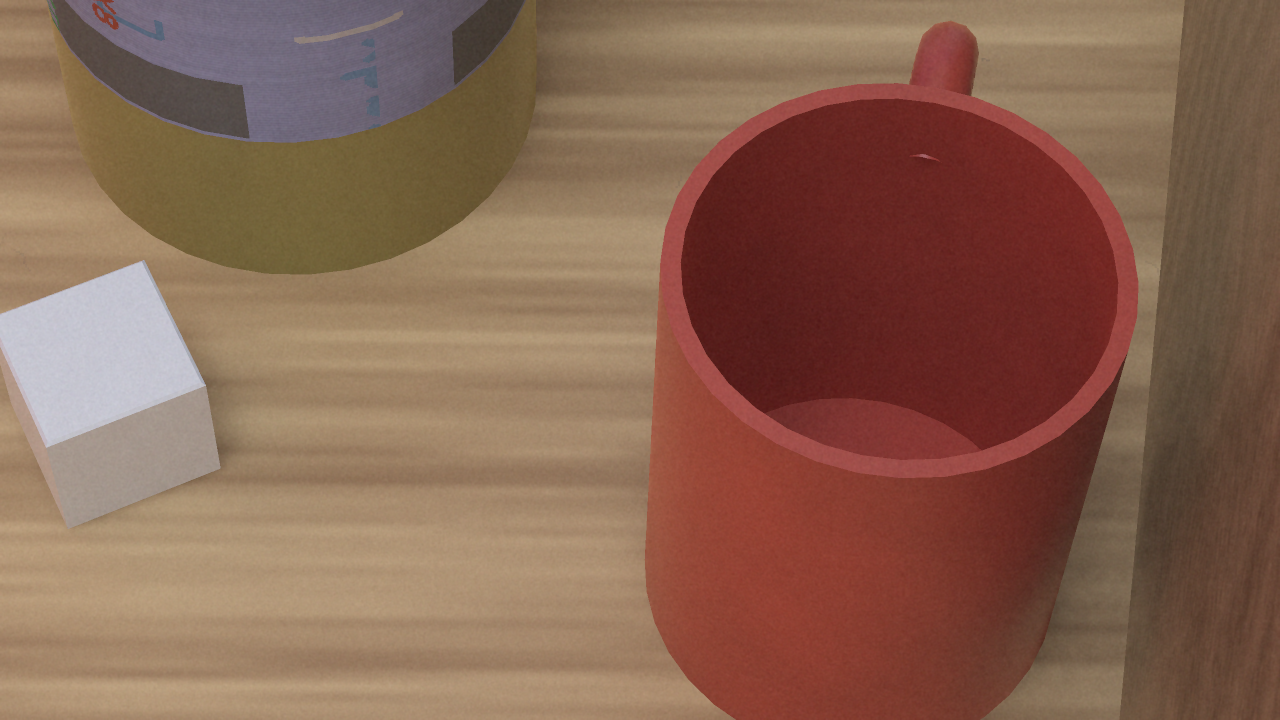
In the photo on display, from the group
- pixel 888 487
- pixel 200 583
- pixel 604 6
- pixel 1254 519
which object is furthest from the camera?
pixel 604 6

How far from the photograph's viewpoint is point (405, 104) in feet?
1.721

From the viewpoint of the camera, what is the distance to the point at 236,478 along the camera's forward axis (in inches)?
21.01

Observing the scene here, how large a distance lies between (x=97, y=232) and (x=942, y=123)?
17.2 cm

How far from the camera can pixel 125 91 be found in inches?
20.66

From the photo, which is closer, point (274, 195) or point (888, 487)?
point (888, 487)

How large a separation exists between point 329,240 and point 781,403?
8.6cm

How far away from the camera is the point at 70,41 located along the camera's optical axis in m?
0.530

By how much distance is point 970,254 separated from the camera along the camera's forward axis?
0.496 metres

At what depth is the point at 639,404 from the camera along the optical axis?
1.784 feet

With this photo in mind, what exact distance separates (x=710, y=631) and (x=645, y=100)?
0.419ft

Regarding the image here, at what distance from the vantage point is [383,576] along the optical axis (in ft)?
1.719

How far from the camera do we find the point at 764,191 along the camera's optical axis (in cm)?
47.9

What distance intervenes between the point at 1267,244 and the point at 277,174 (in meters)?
0.189

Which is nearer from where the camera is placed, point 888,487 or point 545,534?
point 888,487

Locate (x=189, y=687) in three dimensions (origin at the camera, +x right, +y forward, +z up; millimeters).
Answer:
(-75, 512, -55)

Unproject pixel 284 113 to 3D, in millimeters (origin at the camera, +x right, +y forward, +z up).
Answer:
(-60, 517, 42)

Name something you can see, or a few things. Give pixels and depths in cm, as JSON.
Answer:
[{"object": "cube", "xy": [107, 393], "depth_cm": 50.9}]
